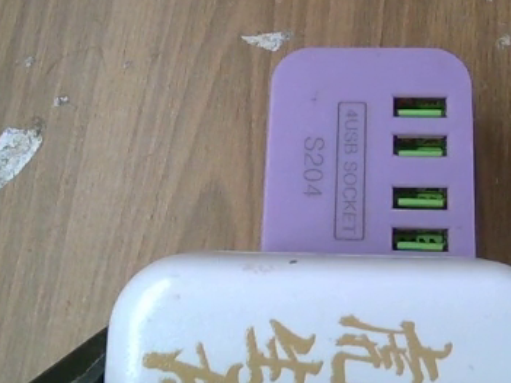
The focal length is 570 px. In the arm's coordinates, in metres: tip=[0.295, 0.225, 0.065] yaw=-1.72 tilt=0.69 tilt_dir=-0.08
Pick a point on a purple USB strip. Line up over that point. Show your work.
Purple USB strip: at (351, 155)
Spot straight below the gripper: (332, 345)
Error right in the image ≈ 0.002 m
Error up in the image ≈ 0.039 m
Image right, in the arm's axes = (cos(yaw), sin(yaw)) = (cos(-1.72), sin(-1.72)) = (-0.149, -0.989)
Image up, in the arm's axes = (-sin(yaw), cos(yaw)) = (0.989, -0.149)
Move = error right · image right + error up · image up = 0.002 · (-0.149, -0.989) + 0.039 · (0.989, -0.149) = (0.038, -0.008) m
New position = tip + move = (0.295, 0.225) + (0.038, -0.008) = (0.333, 0.217) m
Length of the move = √(0.038² + (-0.008)²) = 0.039 m
Lined up already (within 0.02 m)? 0.039 ≥ 0.02, so no
